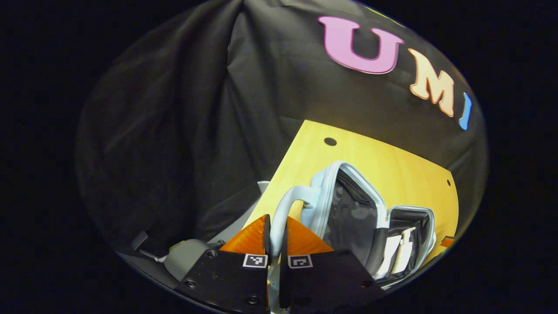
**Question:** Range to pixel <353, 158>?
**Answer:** 0.461 m

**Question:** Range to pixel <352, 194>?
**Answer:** 0.286 m

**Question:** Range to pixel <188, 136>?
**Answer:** 0.472 m

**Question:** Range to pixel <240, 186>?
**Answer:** 0.860 m

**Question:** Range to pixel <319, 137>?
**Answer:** 0.550 m

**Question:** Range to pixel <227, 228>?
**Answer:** 0.908 m

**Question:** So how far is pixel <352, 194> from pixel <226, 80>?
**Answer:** 0.662 m

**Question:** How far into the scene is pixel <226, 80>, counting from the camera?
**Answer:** 0.488 m

